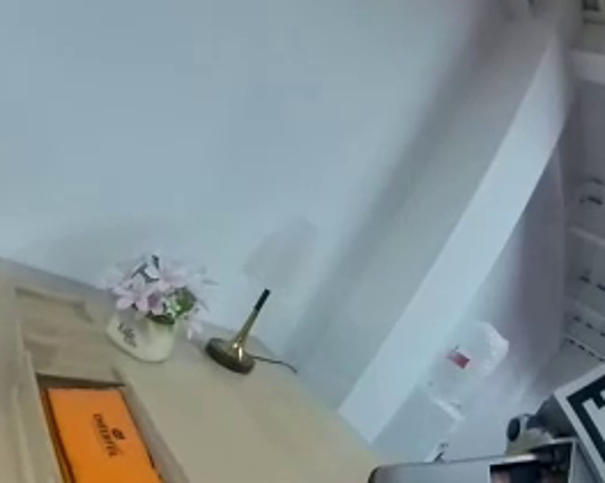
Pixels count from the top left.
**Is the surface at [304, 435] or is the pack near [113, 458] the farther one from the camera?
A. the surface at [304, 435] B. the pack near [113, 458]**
A.

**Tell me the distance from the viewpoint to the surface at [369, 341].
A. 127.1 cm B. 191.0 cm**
A.

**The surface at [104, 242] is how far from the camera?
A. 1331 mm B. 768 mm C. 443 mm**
B.

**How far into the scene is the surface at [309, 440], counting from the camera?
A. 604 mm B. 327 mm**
A.

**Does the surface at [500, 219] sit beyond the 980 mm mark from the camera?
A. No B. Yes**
B.

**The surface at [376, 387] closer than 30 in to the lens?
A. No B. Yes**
A.

